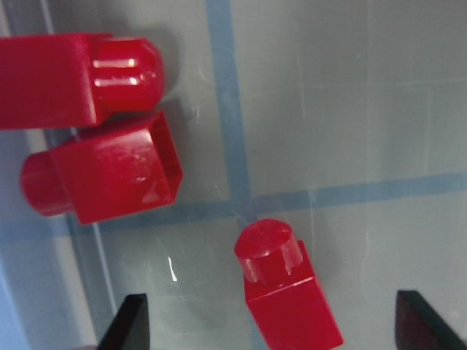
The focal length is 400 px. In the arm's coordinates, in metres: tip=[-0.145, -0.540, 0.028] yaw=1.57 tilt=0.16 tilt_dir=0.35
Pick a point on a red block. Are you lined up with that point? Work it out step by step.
Red block: pixel (285, 298)
Going straight down, the gripper lands at: (268, 295)
Error right in the picture ≈ 0.007 m
Error up in the picture ≈ -0.002 m
Picture right, in the arm's axes = (cos(yaw), sin(yaw)) = (cos(1.57), sin(1.57)) = (0.001, 1.000)
Picture up, in the arm's axes = (-sin(yaw), cos(yaw)) = (-1.000, 0.001)
Move = error right × picture right + error up × picture up = 0.007 × (0.001, 1.000) + (-0.002) × (-1.000, 0.001) = (0.002, 0.007) m
Goal = tip + move = (-0.145, -0.540) + (0.002, 0.007) = (-0.143, -0.533) m
Distance to move = √(0.002² + 0.007²) = 0.007 m
Lined up (within 0.02 m)? 0.007 < 0.02, so yes
